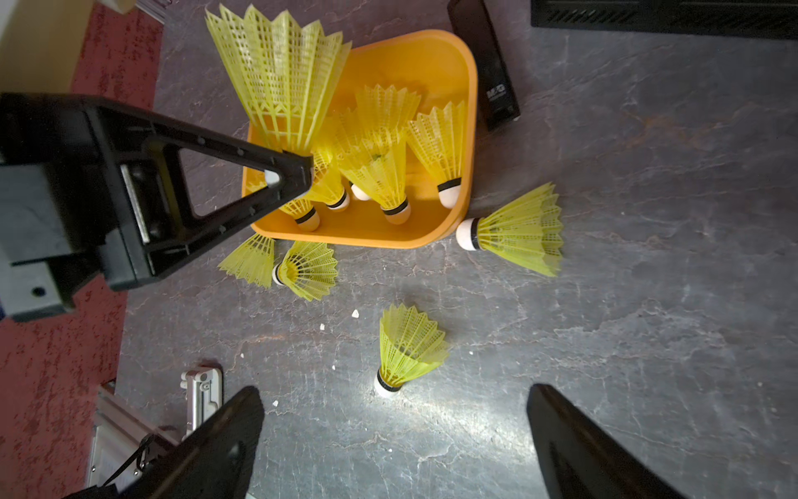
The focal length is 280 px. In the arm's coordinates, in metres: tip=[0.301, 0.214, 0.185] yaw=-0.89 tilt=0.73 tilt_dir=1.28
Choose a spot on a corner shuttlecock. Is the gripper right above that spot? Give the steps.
Corner shuttlecock: at (306, 271)
Spot straight below the gripper: (484, 329)
Gap right in the picture ≈ -0.202 m
Gap up in the picture ≈ 0.049 m
Picture right, in the arm's axes = (cos(yaw), sin(yaw)) = (cos(-0.89), sin(-0.89)) = (0.629, -0.777)
Picture up, in the arm's axes = (-sin(yaw), cos(yaw)) = (0.777, 0.629)
Move = gap right × picture right + gap up × picture up = -0.202 × (0.629, -0.777) + 0.049 × (0.777, 0.629) = (-0.089, 0.188) m
Target = tip + move = (0.301, 0.214) + (-0.089, 0.188) = (0.212, 0.402) m
Length of the move = √((-0.089)² + 0.188²) = 0.208 m
Lined up (within 0.02 m)? 0.208 ≥ 0.02, so no
